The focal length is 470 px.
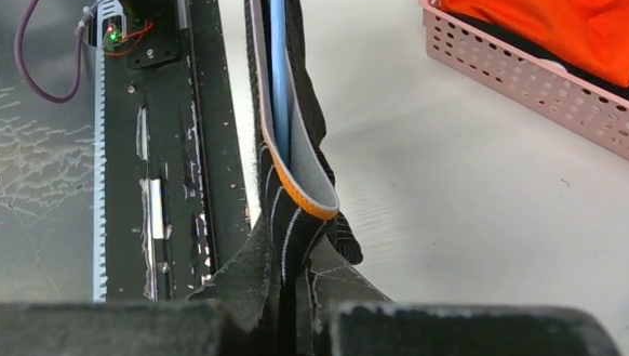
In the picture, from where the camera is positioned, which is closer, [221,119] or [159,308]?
[159,308]

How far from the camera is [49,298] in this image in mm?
477

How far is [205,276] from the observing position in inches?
18.30

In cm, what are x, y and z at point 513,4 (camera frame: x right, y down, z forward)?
(18.6, -16.2, 43.8)

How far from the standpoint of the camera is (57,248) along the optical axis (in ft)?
1.63

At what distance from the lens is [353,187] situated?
0.48 m

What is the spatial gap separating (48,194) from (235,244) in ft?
0.77

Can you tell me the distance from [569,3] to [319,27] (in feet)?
0.88

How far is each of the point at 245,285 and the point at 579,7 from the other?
0.45m

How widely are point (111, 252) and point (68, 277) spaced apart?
0.05 metres

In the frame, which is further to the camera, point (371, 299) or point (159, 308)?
point (371, 299)

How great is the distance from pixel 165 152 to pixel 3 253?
0.21 metres

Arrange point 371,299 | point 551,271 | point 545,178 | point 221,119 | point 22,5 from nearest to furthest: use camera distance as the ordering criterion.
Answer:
point 371,299, point 551,271, point 545,178, point 221,119, point 22,5

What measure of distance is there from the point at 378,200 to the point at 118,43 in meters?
0.40

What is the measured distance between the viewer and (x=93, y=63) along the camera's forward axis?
0.59 metres

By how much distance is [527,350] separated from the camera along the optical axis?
0.03 m

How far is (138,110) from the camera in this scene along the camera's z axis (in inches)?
21.73

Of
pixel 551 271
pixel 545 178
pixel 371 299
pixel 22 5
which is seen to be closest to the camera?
pixel 371 299

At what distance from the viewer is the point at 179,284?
466mm

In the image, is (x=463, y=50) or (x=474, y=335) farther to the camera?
(x=463, y=50)

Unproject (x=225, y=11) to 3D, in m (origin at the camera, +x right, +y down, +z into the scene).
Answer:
(-0.118, -0.219, 0.604)

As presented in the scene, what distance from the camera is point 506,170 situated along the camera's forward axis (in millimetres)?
464

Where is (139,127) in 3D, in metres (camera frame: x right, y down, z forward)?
(-0.207, -0.060, 0.542)
